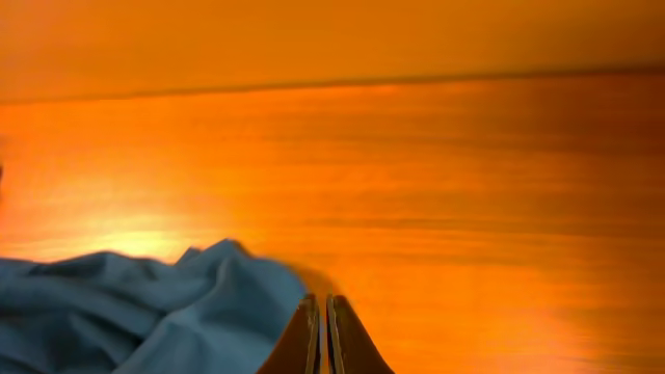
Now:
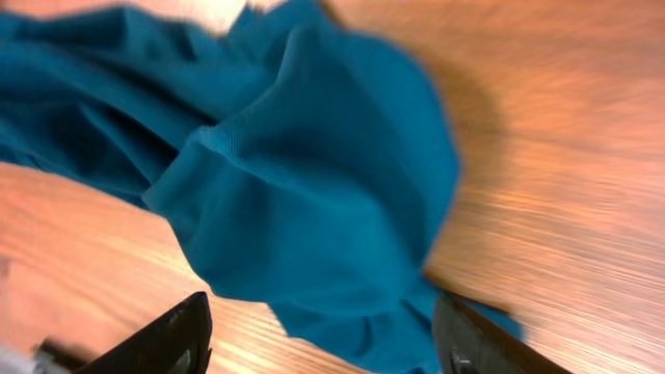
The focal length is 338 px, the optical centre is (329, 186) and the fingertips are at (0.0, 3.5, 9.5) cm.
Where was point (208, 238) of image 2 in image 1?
out of view
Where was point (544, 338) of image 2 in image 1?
out of view
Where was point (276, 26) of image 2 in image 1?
[211, 257]
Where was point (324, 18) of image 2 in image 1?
[237, 252]
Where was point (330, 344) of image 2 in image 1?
out of view
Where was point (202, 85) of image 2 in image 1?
[162, 293]
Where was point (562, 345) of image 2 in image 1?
out of view
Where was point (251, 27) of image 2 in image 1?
[195, 259]
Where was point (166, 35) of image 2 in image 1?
[138, 267]
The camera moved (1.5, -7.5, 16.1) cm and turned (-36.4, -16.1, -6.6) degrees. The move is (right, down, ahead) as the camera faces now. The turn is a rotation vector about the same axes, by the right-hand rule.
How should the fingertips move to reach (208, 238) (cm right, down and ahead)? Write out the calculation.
Same point in image 1: out of view, so can't triangulate
Estimated depth: about 22.2 cm
Right of the camera = (x - centre x) * depth / focal length = (208 - 329) * 22.2 / 338 = -7.9 cm
Down from the camera = (y - centre y) * depth / focal length = (238 - 186) * 22.2 / 338 = 3.4 cm
Offset = (right, down, depth) - fingertips = (-7.9, 3.4, 22.2) - (0.0, 3.5, 9.5) = (-7.9, -0.1, 12.7) cm
Between the fingers? no
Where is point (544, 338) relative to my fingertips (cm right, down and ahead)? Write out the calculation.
Same point in image 1: out of view, so can't triangulate
Estimated depth: about 25.8 cm
Right of the camera: about 16.7 cm
Down from the camera: about 11.7 cm
Offset = (right, down, depth) - fingertips = (16.7, 11.7, 25.8) - (0.0, 3.5, 9.5) = (16.7, 8.2, 16.3) cm
Between the fingers? no
